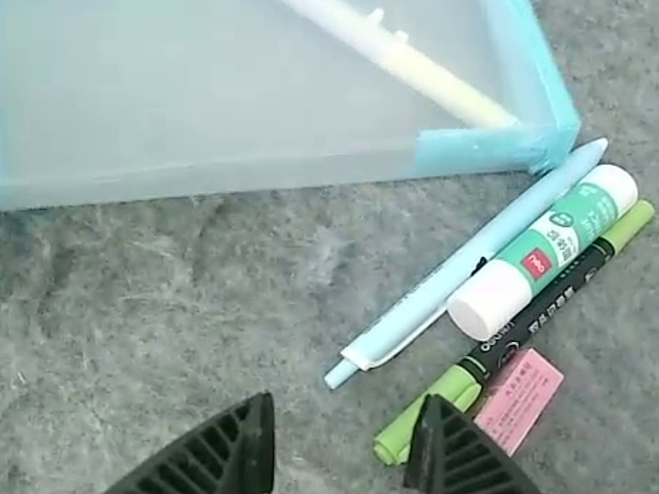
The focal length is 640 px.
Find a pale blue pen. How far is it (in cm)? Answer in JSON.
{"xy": [411, 315], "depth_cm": 21.6}
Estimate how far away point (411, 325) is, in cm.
21.6
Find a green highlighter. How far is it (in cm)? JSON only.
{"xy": [462, 383], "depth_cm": 21.0}
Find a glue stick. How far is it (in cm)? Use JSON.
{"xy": [531, 261], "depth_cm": 21.6}
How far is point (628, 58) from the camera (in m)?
0.263
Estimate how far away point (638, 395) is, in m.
0.228
